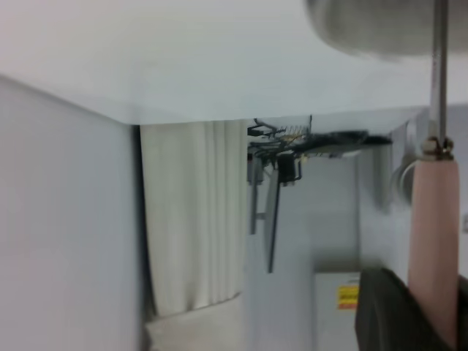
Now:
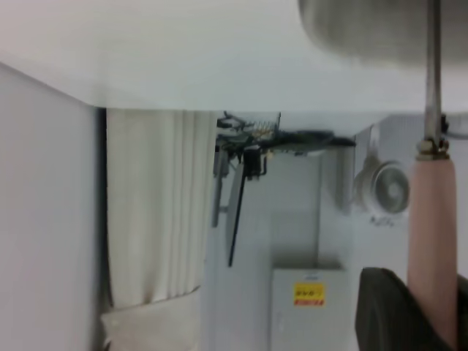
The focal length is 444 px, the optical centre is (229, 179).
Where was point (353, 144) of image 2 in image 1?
[389, 141]
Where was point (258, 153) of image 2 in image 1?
[292, 158]
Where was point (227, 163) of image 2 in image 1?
[261, 170]
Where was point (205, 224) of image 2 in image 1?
[243, 232]
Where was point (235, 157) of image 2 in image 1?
[269, 164]
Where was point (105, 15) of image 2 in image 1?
[133, 38]
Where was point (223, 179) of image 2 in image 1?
[258, 186]
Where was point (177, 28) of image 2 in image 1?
[201, 43]
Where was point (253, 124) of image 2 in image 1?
[285, 130]
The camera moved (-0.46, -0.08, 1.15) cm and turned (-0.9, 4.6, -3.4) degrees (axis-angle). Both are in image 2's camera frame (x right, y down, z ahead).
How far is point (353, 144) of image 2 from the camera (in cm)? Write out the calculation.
Match in image 1: (389, 141)
Lens distortion: small
With the camera's turn undone = (389, 141) rotated by (0.9, -4.6, 3.4) degrees = (352, 143)
Parallax in x = 352 - 353 = -1 px, too small to triangulate
Depth by eye: about 172.3 cm
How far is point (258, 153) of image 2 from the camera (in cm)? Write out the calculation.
Match in image 1: (292, 158)
Lens distortion: small
With the camera's turn undone = (292, 158) rotated by (0.9, -4.6, 3.4) degrees = (257, 154)
Parallax in x = 257 - 258 = -1 px, too small to triangulate
Depth by eye: about 219.8 cm
